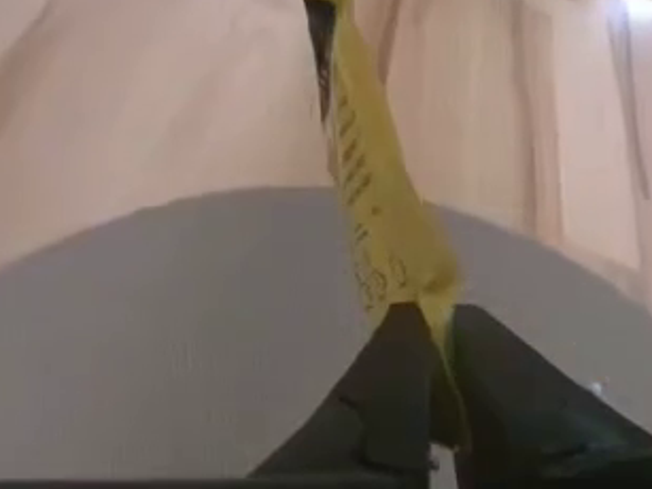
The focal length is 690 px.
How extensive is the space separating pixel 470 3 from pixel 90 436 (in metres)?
0.301

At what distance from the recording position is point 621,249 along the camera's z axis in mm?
308

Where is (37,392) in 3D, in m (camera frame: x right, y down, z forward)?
(-0.077, 0.039, 0.191)

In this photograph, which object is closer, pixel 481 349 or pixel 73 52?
pixel 481 349

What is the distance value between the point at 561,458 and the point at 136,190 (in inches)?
7.80

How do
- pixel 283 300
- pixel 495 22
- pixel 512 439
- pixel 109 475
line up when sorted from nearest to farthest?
pixel 512 439
pixel 109 475
pixel 283 300
pixel 495 22

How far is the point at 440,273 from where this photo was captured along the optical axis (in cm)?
11.1

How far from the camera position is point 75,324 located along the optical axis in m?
0.204

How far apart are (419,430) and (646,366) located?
0.241m

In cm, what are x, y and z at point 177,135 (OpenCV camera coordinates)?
(-5.4, -4.0, 25.5)

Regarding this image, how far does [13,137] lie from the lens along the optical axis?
0.231 meters

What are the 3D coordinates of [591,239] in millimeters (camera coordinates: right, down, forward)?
(120, -2, 304)

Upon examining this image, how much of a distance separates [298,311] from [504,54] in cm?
20.8

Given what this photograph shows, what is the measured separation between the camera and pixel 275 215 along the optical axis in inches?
9.85

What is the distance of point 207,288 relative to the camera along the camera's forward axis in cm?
22.5

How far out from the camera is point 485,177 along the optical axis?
0.302 metres

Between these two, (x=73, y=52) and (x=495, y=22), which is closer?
(x=73, y=52)

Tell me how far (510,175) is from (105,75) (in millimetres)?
176

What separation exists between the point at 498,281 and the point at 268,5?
162 millimetres

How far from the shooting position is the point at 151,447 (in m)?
0.193

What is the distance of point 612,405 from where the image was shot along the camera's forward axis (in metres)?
0.256

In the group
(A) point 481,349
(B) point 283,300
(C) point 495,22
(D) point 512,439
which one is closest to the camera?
(D) point 512,439

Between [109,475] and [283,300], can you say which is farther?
[283,300]
